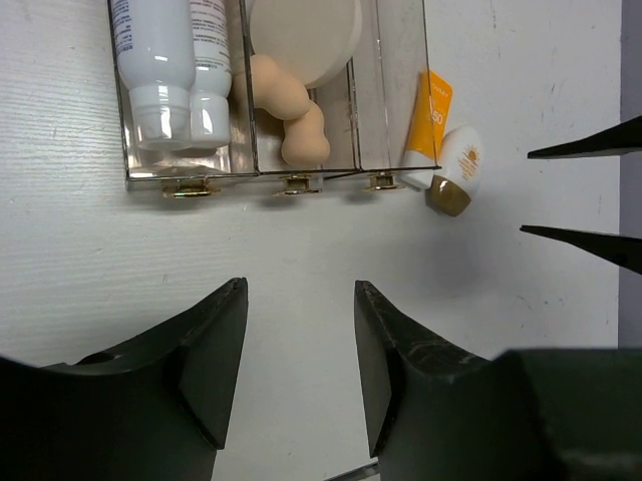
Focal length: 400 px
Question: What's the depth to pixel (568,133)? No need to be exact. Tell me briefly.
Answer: It's about 20 inches away.

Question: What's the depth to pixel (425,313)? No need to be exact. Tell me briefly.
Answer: It's about 16 inches away.

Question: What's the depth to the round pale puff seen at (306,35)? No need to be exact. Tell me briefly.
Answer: It's about 11 inches away.

